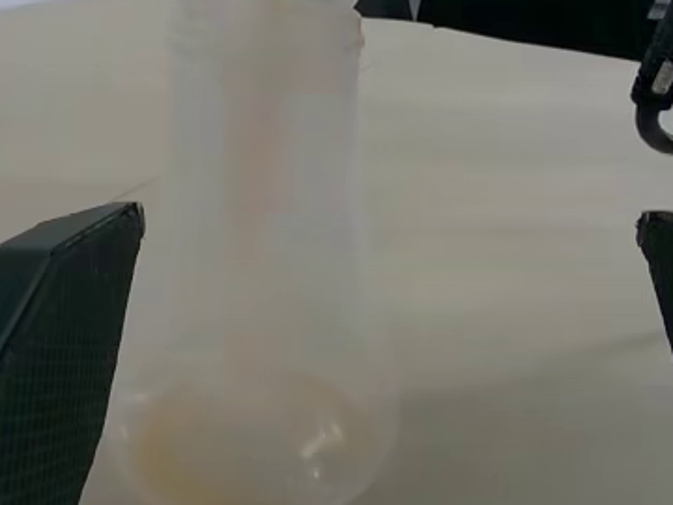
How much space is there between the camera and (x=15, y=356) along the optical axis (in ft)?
0.21

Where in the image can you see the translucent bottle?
(257, 275)

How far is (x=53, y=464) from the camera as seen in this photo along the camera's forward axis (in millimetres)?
74

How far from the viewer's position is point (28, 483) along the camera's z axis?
0.07 meters

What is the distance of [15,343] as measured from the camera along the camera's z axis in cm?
6.5

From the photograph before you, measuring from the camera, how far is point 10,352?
0.06 m

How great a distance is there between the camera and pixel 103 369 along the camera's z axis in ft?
0.29

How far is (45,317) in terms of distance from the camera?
0.229 ft

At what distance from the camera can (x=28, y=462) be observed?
6.9 centimetres
